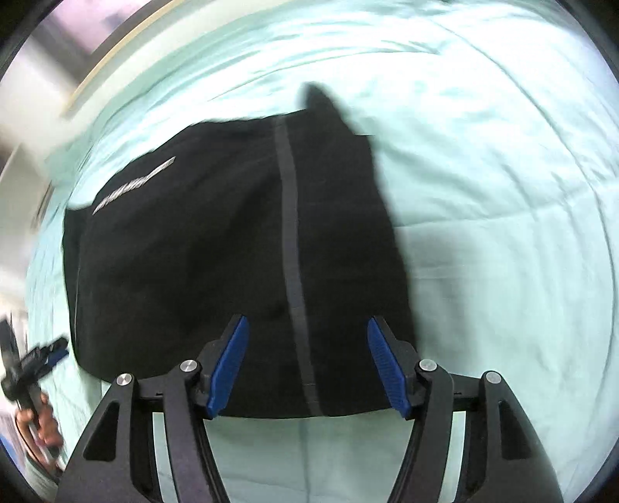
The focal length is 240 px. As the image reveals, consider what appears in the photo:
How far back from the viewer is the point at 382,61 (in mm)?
257

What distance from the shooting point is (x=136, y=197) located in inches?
6.79

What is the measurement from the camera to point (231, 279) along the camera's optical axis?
0.515 feet

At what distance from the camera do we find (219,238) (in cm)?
15.9

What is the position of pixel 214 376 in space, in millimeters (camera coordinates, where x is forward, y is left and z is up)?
(66, 30, -39)

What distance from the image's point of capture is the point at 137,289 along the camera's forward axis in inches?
5.98

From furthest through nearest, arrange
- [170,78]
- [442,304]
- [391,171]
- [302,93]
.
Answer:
[170,78]
[302,93]
[391,171]
[442,304]

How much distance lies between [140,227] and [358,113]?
0.856 ft

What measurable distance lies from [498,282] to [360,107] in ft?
0.798

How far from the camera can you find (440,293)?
172 millimetres

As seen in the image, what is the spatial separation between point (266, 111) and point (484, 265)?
1.071ft

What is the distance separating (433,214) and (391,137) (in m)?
0.098

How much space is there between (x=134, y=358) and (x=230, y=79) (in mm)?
474

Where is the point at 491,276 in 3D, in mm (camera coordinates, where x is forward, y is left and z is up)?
(159, -156, -17)

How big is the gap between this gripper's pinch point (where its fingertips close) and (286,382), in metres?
0.044

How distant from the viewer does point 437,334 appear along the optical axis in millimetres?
162

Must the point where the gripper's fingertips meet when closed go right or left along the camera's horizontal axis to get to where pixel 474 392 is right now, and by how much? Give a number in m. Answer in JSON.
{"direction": "right", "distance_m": 0.057}

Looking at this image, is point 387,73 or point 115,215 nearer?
point 115,215

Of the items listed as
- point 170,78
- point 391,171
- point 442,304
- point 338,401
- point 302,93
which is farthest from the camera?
point 170,78

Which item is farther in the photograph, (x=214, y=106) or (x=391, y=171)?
(x=214, y=106)

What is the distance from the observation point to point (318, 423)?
15.0 cm

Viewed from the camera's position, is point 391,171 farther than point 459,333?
Yes

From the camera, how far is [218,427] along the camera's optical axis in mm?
164

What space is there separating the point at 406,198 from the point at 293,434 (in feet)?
0.746

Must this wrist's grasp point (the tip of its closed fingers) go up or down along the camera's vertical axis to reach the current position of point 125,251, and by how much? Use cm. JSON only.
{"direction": "up", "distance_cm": 4.1}

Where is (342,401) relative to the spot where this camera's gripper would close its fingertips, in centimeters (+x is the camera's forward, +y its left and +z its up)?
(0.3, -2.1, -5.6)

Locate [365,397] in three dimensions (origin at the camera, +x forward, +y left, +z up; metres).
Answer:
(0.132, -0.037, -0.091)
